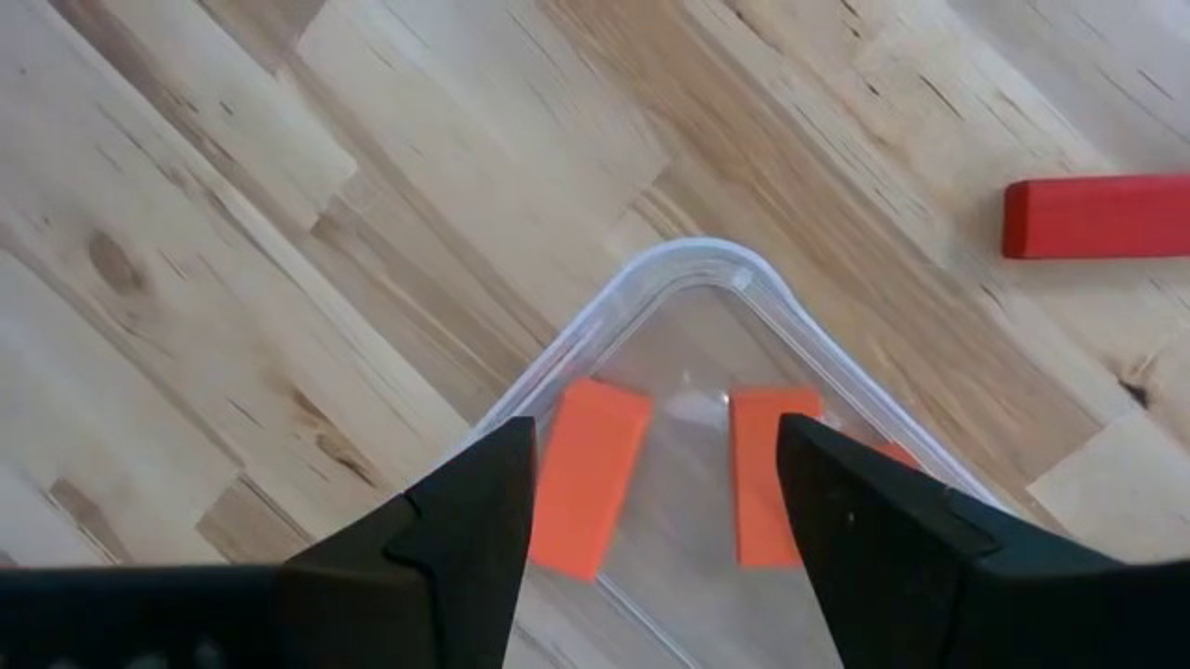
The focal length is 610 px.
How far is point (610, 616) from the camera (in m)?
0.245
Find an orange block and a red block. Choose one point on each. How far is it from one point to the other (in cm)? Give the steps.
Orange block: at (601, 419), depth ≈ 20.3 cm
Red block: at (1097, 216), depth ≈ 18.3 cm
Difference across the image ≈ 16.5 cm
Depth difference = 20.3 − 18.3 = 2.0 cm
Distance = √(difference across the image² + depth difference²) = √(16.5² + 2.0²) = 16.6 cm
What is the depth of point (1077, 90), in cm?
19.3
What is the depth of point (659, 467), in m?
0.233
